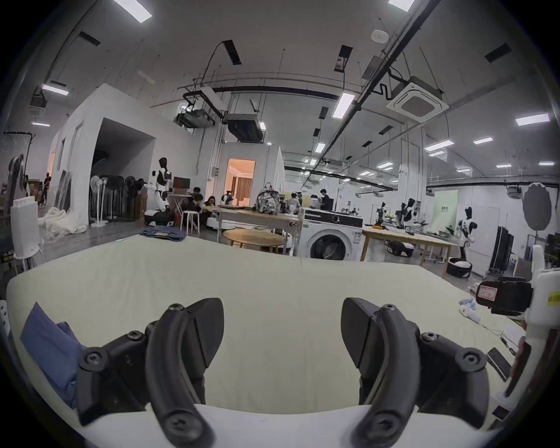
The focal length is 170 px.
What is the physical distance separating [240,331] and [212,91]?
458.5cm

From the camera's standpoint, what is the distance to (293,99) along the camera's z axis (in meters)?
5.532

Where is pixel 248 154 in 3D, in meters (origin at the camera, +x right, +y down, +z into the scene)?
(-1.282, -2.793, 6.129)

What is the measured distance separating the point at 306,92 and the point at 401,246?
4.463m

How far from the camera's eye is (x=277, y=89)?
3.166 metres

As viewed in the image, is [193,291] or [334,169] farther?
[334,169]

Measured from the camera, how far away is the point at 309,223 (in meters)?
1.461

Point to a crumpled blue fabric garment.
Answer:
[52, 342]

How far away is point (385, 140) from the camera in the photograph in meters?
7.124

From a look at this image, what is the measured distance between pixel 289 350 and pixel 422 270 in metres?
1.183

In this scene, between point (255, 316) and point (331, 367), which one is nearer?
point (331, 367)

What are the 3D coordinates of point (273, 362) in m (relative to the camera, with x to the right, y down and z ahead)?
(-0.015, 0.280, 0.261)

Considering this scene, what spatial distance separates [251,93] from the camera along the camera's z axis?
520.3 cm

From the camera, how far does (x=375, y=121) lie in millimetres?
5666

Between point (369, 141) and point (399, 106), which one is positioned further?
point (369, 141)

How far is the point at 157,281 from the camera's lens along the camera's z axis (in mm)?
428

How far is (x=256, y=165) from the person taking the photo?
6172 mm

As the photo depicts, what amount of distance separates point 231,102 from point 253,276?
690.4 centimetres
